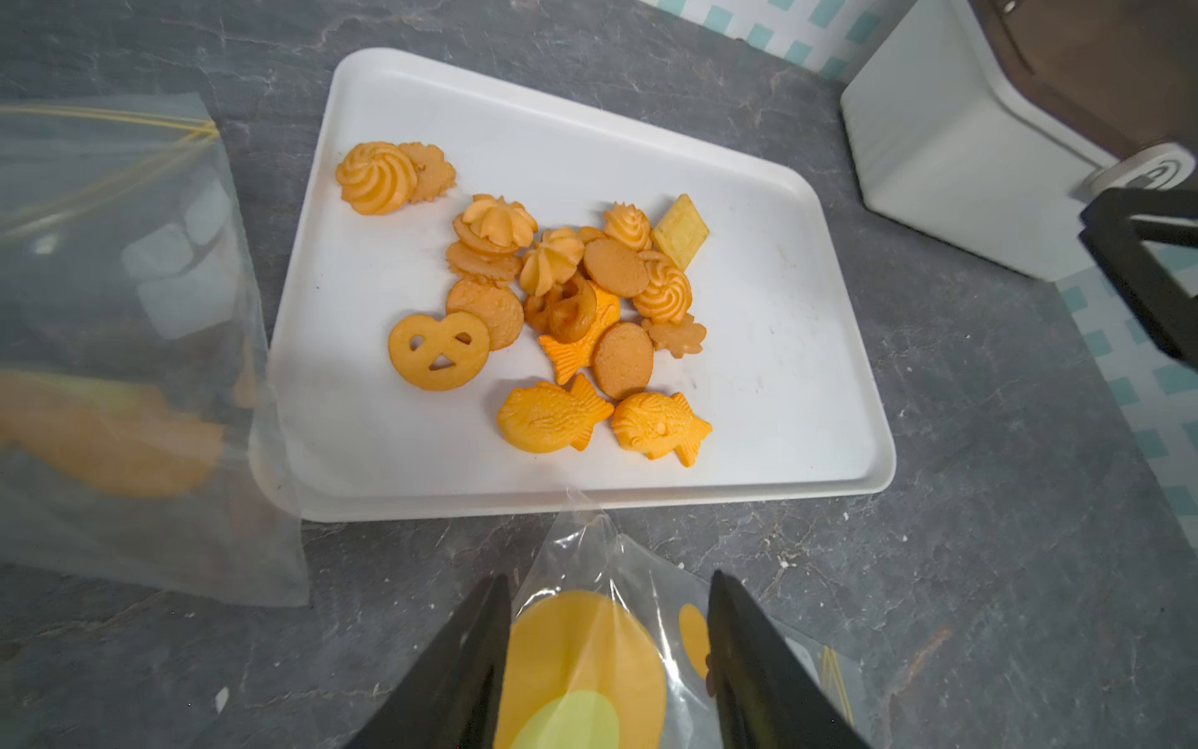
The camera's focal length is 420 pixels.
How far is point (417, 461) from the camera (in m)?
0.200
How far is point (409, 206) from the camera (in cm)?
24.6
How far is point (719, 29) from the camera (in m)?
0.496
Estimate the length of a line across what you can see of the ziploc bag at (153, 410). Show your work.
Physical span: about 22.4 cm
Edges: (153, 97), (153, 585)
Apparent span = 585 - 97 = 488 px
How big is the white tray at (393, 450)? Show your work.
Physical span: about 39.3 cm
Edges: (284, 289), (835, 259)
Apparent span = sqrt((835 - 284)^2 + (289 - 259)^2) = 552 px
